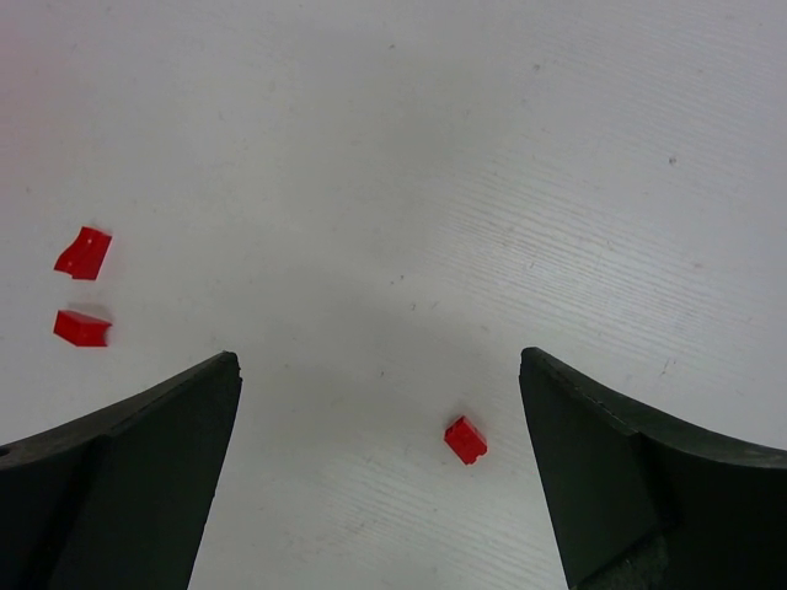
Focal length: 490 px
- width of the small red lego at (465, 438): 2.5 centimeters.
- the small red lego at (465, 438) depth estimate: 27.3 centimeters.
